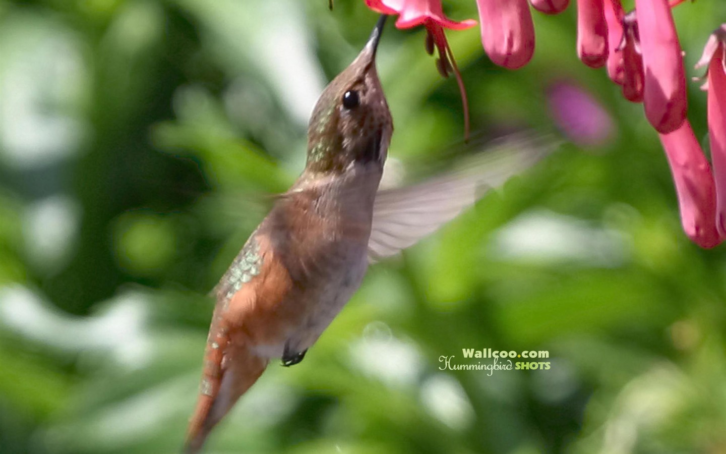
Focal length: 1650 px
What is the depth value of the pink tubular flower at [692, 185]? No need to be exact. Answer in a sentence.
Measured from the camera, the pink tubular flower at [692, 185] is 29 centimeters away.
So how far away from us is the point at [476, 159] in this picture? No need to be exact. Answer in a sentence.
The z-distance from the camera to the point at [476, 159] is 30 centimeters.
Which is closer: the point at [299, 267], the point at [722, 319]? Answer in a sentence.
For the point at [299, 267] versus the point at [722, 319], closer to the camera is the point at [299, 267].
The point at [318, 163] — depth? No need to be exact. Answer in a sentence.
From the lens, the point at [318, 163] is about 33 centimeters away.
